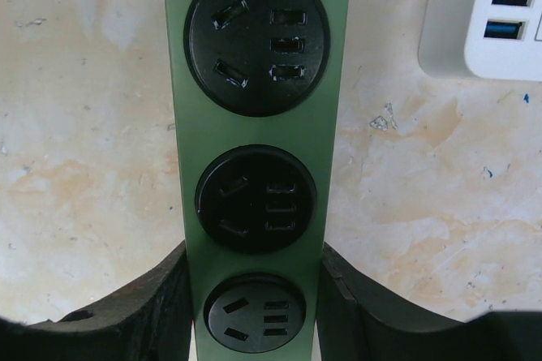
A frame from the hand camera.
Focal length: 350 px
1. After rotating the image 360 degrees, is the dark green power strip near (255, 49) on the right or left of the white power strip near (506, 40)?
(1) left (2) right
(1)
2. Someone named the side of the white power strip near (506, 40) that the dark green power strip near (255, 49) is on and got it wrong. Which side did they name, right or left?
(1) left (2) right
(2)
